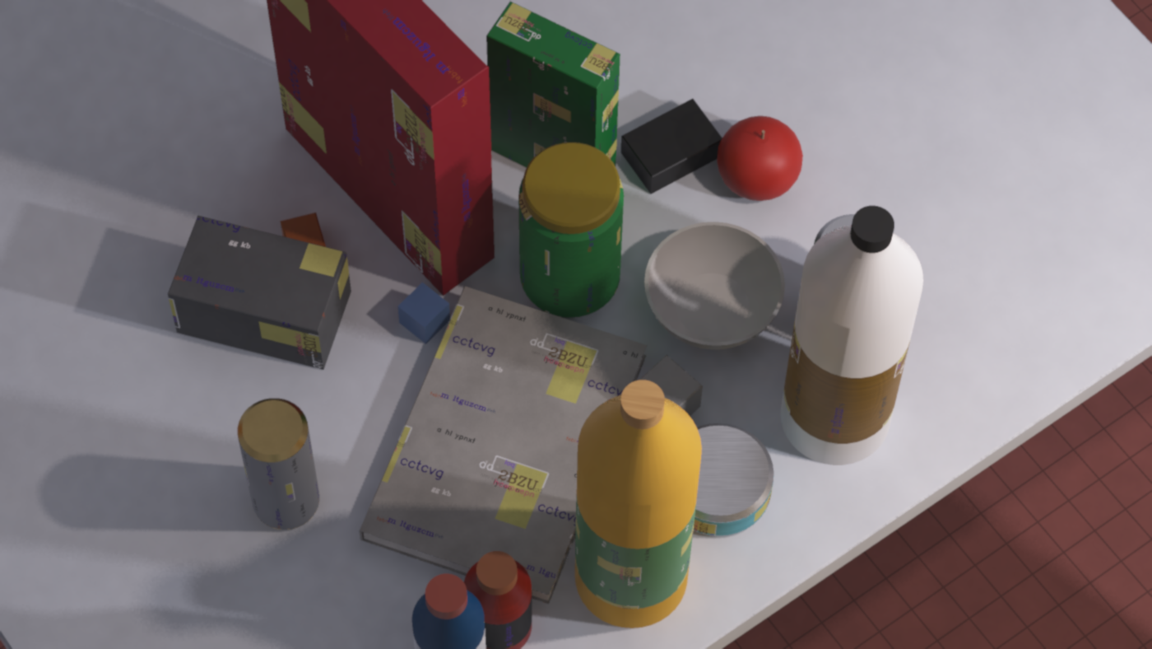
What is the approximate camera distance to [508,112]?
7.909ft

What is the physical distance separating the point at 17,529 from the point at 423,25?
0.52 metres

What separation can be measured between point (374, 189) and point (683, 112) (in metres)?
0.27

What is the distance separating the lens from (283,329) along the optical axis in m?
2.34

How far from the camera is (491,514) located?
230.7 centimetres

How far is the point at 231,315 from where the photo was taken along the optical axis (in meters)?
2.34

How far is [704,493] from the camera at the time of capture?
2299mm

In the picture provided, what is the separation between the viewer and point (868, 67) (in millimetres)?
2522

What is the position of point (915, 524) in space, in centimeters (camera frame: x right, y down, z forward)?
(36.1, 21.3, 315.6)

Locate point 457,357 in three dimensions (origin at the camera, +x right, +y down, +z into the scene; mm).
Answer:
(-94, 27, 2370)

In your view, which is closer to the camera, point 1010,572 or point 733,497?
point 733,497

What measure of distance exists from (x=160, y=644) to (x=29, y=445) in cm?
20.3

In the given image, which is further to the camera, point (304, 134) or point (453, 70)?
point (304, 134)

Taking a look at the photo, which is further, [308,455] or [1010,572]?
[1010,572]

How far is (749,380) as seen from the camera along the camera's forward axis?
2384 millimetres

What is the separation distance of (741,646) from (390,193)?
908 millimetres

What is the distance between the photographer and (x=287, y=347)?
7.759 feet
